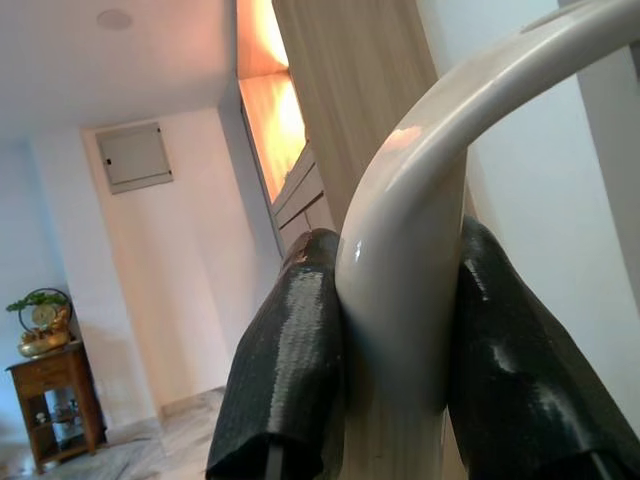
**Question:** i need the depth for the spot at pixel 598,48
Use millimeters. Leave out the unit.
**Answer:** 76

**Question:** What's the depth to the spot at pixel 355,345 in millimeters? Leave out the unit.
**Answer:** 68

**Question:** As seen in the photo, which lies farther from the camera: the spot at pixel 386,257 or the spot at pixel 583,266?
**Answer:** spot at pixel 583,266

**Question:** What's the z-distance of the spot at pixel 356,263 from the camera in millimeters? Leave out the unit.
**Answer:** 62

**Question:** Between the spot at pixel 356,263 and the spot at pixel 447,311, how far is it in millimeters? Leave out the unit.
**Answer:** 17

